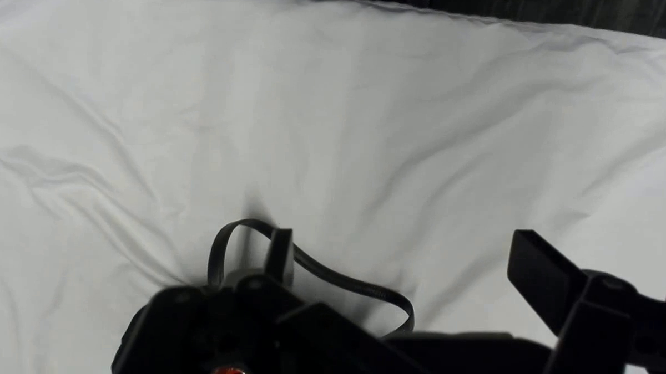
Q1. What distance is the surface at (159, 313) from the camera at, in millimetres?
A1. Maybe 100 mm.

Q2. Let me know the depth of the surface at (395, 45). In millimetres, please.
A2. About 415 mm.

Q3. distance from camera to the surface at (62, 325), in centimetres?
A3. Approximately 52.0 cm.

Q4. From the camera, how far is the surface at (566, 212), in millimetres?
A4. Roughly 447 mm from the viewpoint.

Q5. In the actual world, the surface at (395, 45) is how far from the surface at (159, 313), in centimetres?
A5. Roughly 37.6 cm.

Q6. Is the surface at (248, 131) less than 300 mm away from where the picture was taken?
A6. No

